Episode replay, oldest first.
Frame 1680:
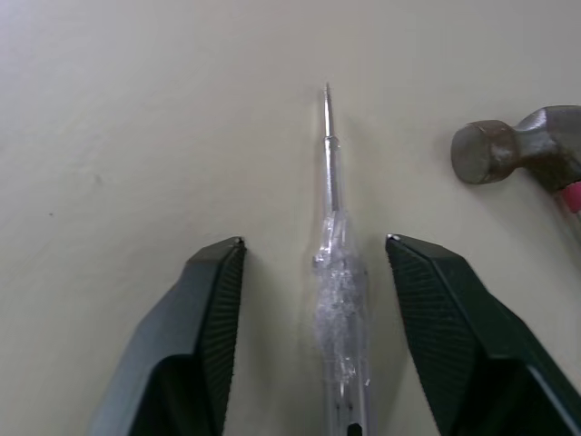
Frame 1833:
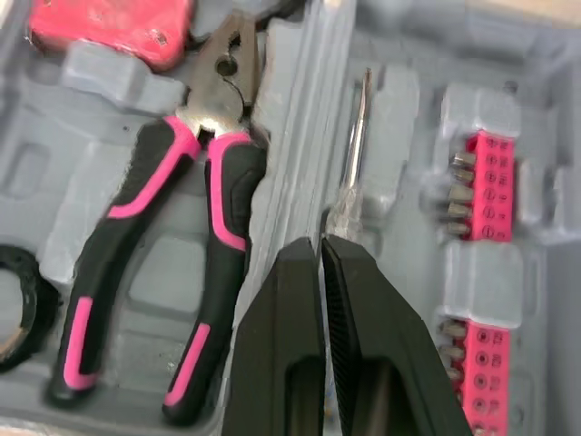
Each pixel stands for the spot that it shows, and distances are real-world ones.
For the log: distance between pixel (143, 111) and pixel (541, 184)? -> 16.8 cm
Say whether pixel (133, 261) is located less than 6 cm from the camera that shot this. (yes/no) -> no
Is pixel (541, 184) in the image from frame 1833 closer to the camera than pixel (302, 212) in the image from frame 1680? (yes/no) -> no
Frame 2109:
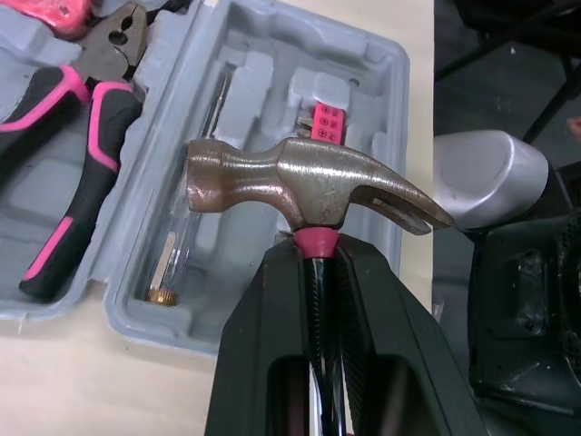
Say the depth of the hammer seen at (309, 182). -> 9.4 cm
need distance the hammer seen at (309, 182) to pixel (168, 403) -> 11.2 cm
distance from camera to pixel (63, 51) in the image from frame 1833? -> 14.3 cm
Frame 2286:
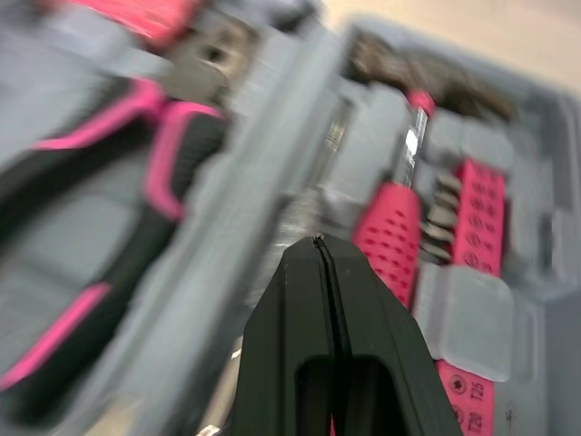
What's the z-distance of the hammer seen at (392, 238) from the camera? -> 11.2 cm
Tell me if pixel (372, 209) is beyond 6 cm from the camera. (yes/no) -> yes
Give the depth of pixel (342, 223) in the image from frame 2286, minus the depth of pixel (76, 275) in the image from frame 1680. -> 2.5 cm
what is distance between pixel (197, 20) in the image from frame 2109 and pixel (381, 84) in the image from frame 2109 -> 11.5 cm
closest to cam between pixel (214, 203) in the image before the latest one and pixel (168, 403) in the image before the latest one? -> pixel (214, 203) in the image before the latest one
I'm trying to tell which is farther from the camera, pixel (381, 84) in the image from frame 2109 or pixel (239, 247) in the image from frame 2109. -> pixel (381, 84) in the image from frame 2109
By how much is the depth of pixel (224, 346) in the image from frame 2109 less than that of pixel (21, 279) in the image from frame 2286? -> 3.6 cm
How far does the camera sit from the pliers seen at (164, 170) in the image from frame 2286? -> 11.1 cm
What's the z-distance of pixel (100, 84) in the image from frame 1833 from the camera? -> 13.9 cm
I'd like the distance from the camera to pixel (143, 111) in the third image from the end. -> 14.0 cm
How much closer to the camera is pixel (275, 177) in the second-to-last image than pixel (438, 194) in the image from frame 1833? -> 5.1 cm
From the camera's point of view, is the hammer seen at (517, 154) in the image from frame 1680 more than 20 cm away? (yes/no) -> no
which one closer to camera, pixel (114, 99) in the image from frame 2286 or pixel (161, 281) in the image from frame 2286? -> pixel (161, 281) in the image from frame 2286
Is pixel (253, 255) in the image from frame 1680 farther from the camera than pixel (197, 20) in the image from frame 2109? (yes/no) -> no
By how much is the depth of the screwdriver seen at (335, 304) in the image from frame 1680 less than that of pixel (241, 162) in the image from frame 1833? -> 3.6 cm
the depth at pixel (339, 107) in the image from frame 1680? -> 12.4 cm
